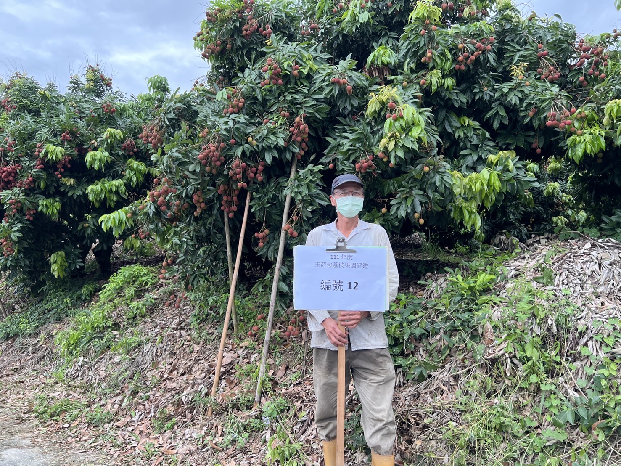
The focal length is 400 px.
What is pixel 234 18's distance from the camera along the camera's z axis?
16.1ft

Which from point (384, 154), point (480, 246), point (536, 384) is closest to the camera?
point (536, 384)

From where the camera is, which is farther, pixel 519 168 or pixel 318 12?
pixel 318 12

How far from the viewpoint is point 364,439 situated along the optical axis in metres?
3.03

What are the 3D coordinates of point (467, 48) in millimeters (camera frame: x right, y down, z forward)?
(1681, -1972, 4266)

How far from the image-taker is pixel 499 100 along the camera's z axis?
14.6 ft

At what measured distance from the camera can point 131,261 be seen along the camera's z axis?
9.05 m

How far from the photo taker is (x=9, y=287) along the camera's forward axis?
8.85 metres

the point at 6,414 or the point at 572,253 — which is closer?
the point at 572,253

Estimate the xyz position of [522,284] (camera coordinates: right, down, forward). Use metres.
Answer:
(1.81, 0.44, 3.39)

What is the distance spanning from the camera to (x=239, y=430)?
367 centimetres

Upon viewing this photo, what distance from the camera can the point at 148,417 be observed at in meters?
4.34

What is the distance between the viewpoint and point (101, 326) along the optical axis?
6131 mm

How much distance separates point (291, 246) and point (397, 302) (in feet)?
4.03

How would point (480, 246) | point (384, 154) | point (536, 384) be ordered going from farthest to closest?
point (480, 246)
point (384, 154)
point (536, 384)

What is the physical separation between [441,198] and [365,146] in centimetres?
86

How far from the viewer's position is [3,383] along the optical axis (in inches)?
233

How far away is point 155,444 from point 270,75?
12.6ft

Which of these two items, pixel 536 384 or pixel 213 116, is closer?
pixel 536 384

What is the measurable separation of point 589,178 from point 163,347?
19.0ft

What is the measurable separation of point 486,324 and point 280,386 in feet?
6.68

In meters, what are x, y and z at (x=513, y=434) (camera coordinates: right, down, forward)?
(1.36, 1.36, 2.68)

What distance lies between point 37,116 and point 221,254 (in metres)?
5.91
